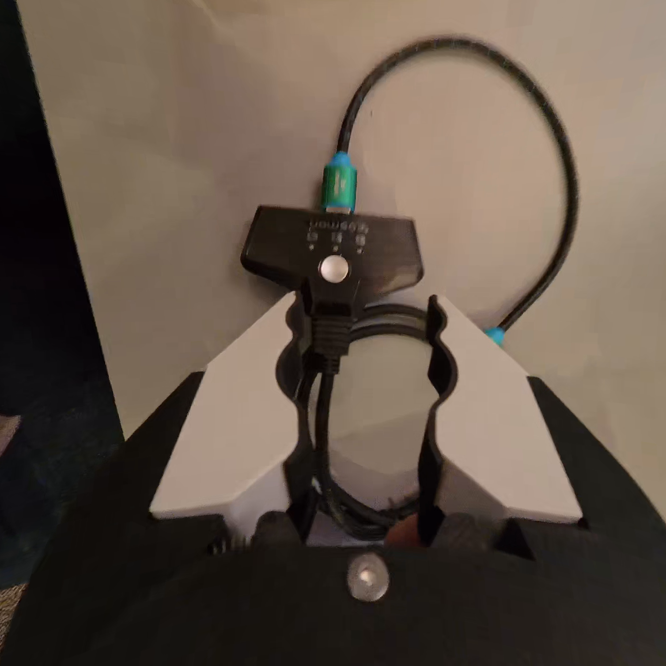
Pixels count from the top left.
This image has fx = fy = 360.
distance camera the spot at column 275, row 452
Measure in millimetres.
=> It's about 73 millimetres away.
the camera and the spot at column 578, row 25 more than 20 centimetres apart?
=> Yes
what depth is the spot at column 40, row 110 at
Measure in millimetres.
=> It's 241 millimetres away.
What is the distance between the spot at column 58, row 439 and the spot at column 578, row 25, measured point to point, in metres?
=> Somewhere around 0.458 metres.
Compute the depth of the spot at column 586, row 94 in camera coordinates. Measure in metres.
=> It's roughly 0.252 metres from the lens.
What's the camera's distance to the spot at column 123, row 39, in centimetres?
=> I'd estimate 20.6 centimetres.
